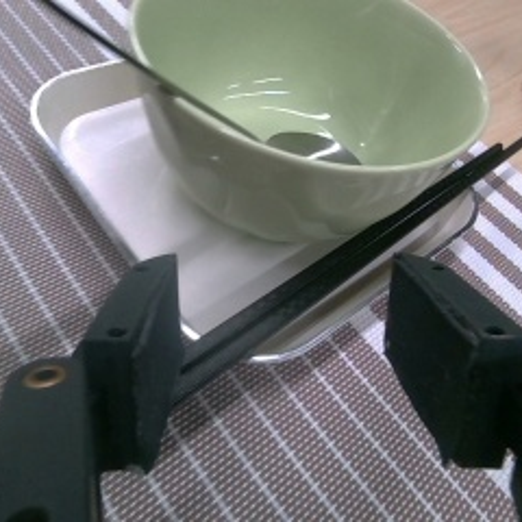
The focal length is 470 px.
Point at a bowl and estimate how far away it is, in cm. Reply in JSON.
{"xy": [349, 70], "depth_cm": 20.8}
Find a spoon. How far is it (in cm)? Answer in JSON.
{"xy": [305, 144], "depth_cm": 19.9}
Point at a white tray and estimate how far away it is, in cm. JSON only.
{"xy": [88, 105], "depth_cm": 20.8}
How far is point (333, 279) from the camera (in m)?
0.160
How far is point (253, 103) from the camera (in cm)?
21.6
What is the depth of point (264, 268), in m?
0.183
